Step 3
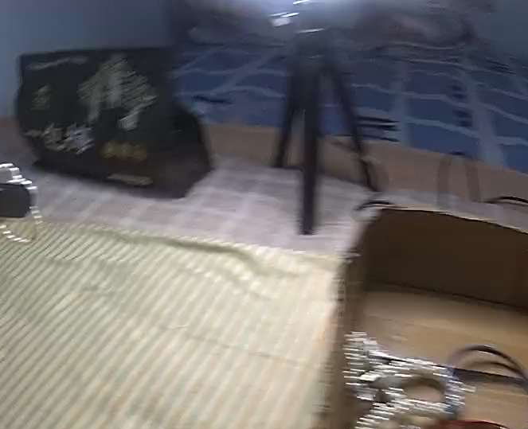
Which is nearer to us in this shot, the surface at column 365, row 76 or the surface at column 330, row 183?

The surface at column 330, row 183.

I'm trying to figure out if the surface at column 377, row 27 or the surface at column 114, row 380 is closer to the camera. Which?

The surface at column 114, row 380.

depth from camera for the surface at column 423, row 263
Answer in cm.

~34.1 centimeters.

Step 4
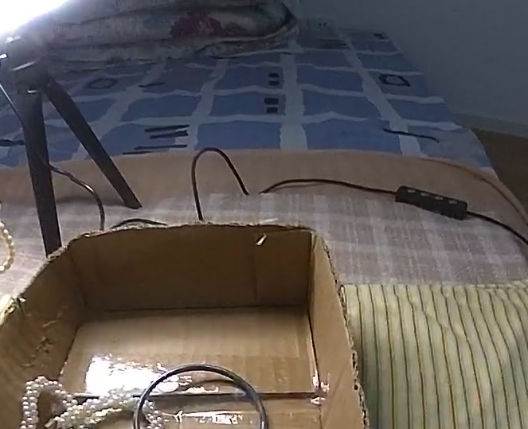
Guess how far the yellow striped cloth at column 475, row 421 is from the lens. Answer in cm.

~23.9 centimeters.

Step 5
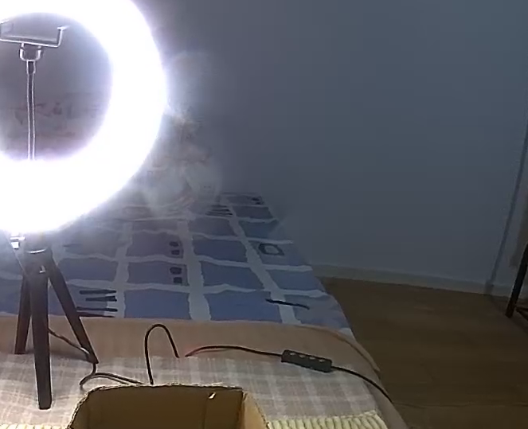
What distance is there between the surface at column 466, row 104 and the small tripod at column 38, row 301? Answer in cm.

~187.2 centimeters.

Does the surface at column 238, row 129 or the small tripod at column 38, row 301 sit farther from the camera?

The surface at column 238, row 129.

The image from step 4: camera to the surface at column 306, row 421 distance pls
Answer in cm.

~24.3 centimeters.

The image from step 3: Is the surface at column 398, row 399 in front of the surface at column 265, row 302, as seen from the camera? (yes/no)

Yes.

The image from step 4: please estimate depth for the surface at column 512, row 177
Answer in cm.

~134.2 centimeters.

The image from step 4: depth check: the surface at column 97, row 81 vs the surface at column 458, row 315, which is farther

The surface at column 97, row 81.

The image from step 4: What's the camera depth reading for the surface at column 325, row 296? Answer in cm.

~26.7 centimeters.

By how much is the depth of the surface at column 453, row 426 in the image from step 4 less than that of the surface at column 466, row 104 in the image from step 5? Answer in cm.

165.9 centimeters.

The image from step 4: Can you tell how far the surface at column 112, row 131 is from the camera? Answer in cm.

~71.0 centimeters.

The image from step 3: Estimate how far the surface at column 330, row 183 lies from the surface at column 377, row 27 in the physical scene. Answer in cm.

~73.5 centimeters.

